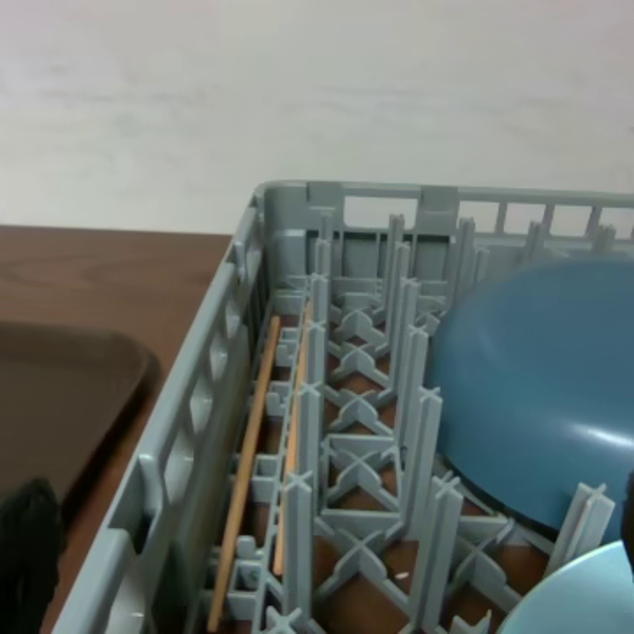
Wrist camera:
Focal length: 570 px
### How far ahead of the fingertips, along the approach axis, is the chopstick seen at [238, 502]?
~15.0 cm.

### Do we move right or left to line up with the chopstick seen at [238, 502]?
Left.

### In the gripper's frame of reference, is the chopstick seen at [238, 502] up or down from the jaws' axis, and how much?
Down by 13.4 cm.

